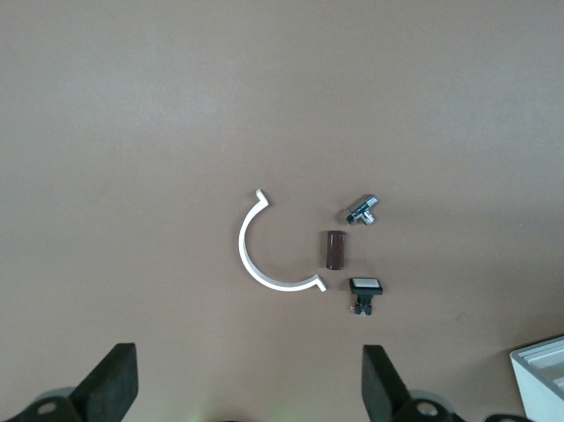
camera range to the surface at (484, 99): 601 millimetres.
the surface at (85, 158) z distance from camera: 621 millimetres.
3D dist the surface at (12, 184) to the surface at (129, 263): 235 millimetres.
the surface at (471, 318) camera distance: 664 millimetres.
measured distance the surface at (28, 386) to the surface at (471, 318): 820 millimetres.
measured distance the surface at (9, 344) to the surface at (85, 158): 382 millimetres.
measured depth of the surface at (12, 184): 630 millimetres.
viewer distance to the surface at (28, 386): 693 millimetres.
